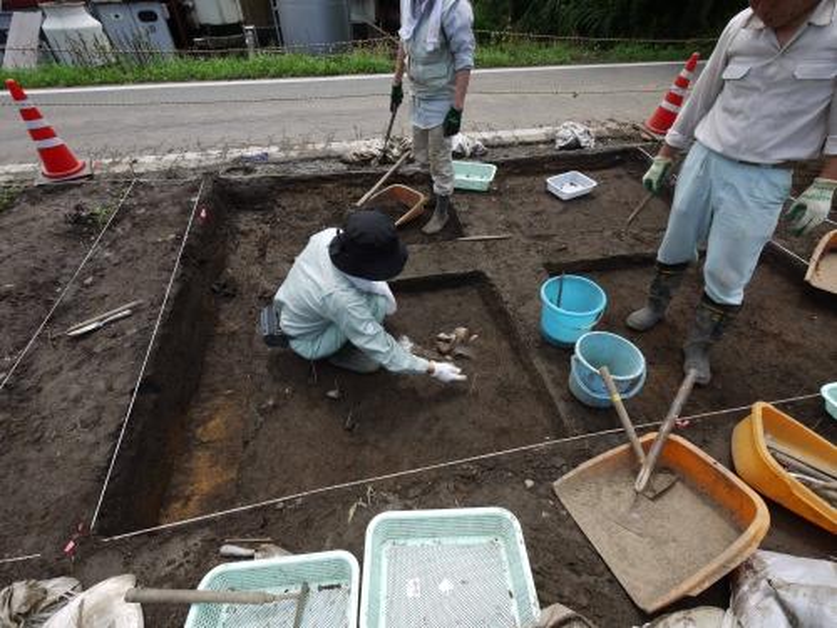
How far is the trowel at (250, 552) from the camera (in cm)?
210.2
